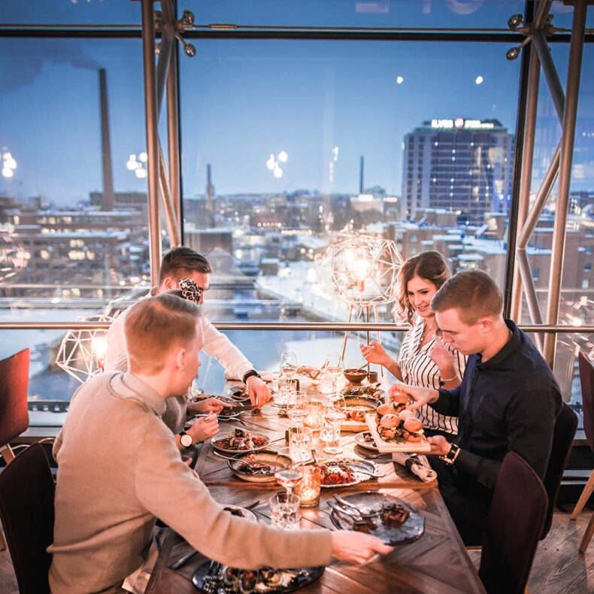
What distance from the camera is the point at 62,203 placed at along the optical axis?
14.1 feet

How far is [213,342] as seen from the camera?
2.91 m

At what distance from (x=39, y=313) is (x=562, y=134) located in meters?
4.13

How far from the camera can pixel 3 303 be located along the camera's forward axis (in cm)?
447

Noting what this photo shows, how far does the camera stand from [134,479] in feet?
4.22

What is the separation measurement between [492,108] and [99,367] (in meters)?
3.43

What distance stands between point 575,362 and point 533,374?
9.91 ft

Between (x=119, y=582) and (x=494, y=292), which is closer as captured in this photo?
(x=119, y=582)

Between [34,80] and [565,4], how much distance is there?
375 centimetres

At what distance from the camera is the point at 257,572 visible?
127 centimetres

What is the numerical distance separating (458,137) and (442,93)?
0.36 metres

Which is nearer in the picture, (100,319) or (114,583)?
(114,583)

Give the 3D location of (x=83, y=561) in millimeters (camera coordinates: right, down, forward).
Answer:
(-546, 677, 1396)

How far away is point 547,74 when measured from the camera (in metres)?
3.53

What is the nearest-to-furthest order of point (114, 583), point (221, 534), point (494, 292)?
point (221, 534)
point (114, 583)
point (494, 292)

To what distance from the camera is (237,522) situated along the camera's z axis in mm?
1207

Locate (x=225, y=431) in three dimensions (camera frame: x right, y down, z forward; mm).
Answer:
(-280, 529, 2152)

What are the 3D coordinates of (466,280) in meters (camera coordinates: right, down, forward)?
(0.60, -0.06, 1.92)

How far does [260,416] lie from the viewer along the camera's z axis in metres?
2.31

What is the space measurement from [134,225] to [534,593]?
11.8 ft

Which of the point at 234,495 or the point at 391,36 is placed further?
the point at 391,36

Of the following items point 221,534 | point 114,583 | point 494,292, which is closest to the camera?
point 221,534

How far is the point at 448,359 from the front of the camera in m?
2.51
